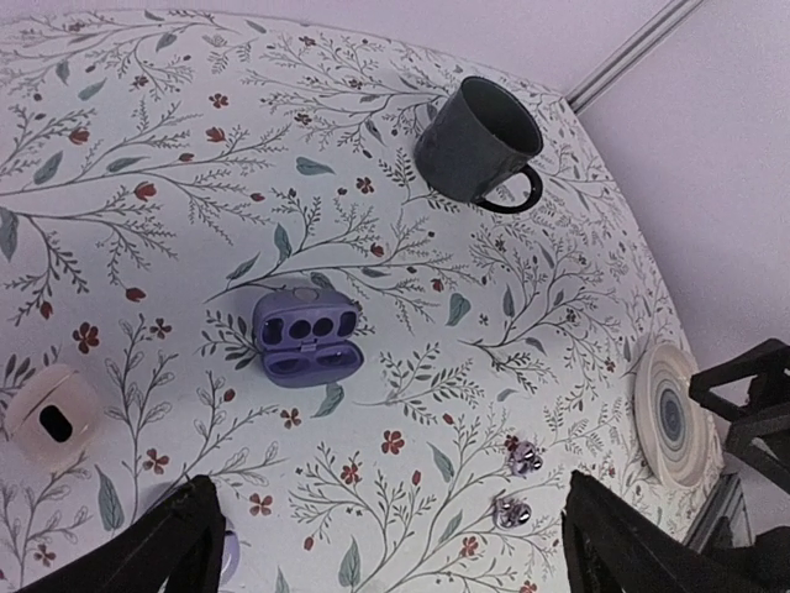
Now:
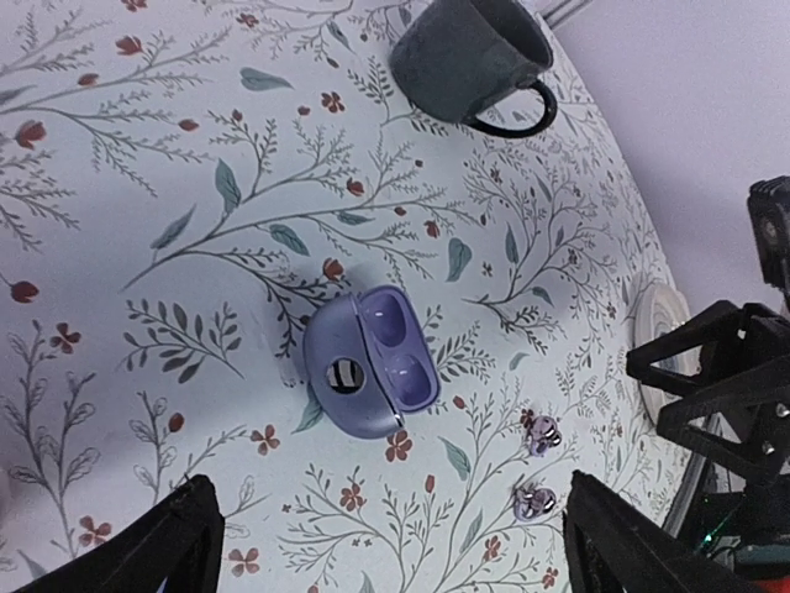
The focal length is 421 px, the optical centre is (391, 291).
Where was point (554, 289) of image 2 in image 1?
[548, 341]
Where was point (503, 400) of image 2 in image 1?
[488, 424]
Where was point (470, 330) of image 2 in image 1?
[463, 365]
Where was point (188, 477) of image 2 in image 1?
[231, 434]
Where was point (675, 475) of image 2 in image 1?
[679, 525]
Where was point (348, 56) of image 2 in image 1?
[380, 148]
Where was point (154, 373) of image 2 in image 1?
[219, 360]
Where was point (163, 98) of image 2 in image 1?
[240, 176]
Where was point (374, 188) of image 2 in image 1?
[392, 251]
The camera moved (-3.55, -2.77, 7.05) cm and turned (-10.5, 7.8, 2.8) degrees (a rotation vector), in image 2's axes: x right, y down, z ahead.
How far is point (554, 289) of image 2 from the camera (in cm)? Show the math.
Match in image 1: (548, 341)
Lens distortion: too large to triangulate
Estimated depth: about 32.0 cm
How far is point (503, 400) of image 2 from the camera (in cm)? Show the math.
Match in image 1: (488, 424)
Lens distortion: small
Without the rotation = (488, 424) rotated by (10.5, -7.8, -2.8) degrees = (431, 338)
Parallax in x = 431 - 503 = -72 px
Pixels from centre = 431 - 391 = 40 px
Depth = (focal length * move right - pixels from centre * move ahead) / parallax = (421 * (-3.55) - 40 * 7.05) / (-72) = (-1494.55 - 282) / (-72) = -1776.55 / (-72) = 24.7 cm
